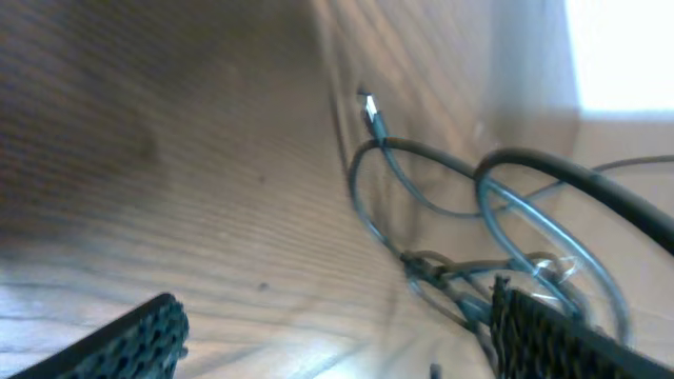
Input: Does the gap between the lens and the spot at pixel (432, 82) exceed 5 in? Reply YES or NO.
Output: YES.
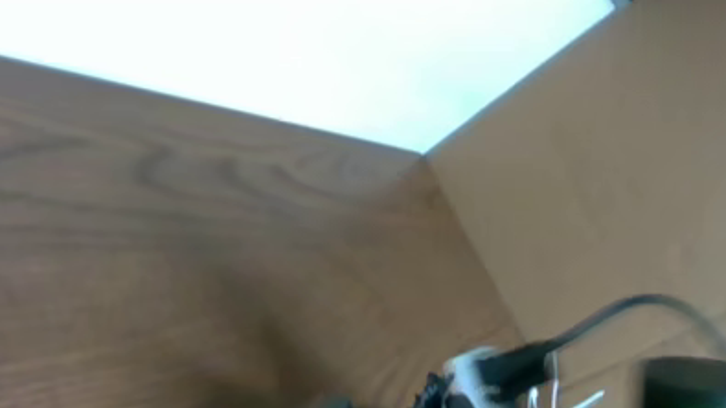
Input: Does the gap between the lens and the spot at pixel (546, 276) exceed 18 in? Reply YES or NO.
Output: YES.
